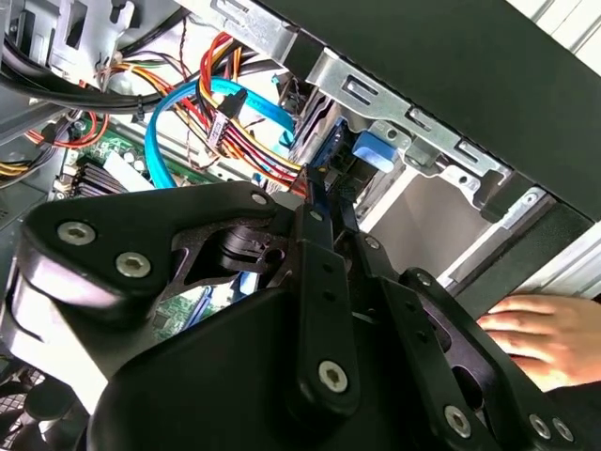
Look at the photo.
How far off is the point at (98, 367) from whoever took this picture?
6.1 cm
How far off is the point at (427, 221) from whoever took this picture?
23.4 cm
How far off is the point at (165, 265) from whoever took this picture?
7.3 cm
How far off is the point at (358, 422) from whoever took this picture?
6.7 cm
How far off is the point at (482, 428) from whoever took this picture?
6.9 cm
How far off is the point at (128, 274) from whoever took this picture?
6.7 cm
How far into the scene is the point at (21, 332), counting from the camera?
7.3 cm
